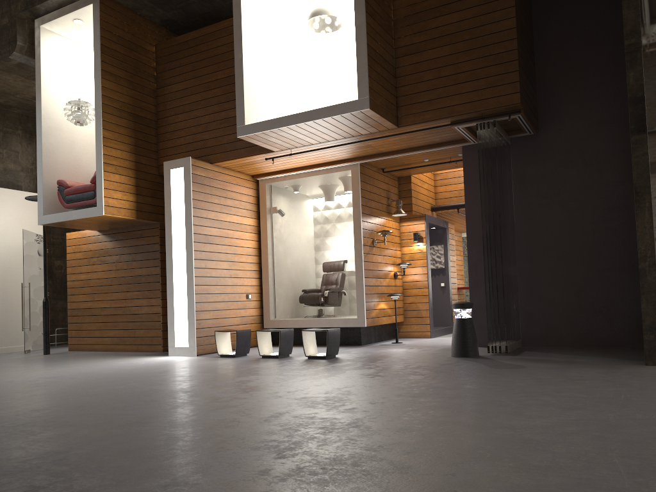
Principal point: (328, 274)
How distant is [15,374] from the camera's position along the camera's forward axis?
7.13 meters

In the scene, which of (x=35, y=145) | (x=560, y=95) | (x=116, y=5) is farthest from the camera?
(x=35, y=145)

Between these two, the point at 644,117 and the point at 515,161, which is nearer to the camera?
the point at 644,117

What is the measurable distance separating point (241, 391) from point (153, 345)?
525 cm

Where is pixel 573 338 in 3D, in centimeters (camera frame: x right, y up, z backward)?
(339, -89, -784)

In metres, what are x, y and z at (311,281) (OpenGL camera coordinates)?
(-0.33, -0.15, -11.46)

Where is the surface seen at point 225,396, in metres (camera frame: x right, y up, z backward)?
(-0.87, -1.03, -4.80)

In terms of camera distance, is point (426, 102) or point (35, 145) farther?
point (35, 145)

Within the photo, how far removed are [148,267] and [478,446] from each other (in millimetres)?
8071

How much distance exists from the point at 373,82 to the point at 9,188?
28.9 ft

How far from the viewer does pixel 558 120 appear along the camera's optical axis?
8.00 m

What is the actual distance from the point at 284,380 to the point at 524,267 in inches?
169

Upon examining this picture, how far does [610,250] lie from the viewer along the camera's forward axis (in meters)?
7.64

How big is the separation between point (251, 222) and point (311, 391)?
18.7ft

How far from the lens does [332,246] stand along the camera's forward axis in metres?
11.5

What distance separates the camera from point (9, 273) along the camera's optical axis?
1108 centimetres

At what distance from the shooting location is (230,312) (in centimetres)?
945

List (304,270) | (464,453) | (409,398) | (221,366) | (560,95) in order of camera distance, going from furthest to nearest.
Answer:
1. (304,270)
2. (560,95)
3. (221,366)
4. (409,398)
5. (464,453)

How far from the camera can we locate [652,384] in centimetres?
454

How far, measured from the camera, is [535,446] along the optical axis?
2849 millimetres

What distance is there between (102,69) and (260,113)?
9.36 ft

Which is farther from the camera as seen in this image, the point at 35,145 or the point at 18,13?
the point at 35,145

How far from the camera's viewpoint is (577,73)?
25.9ft
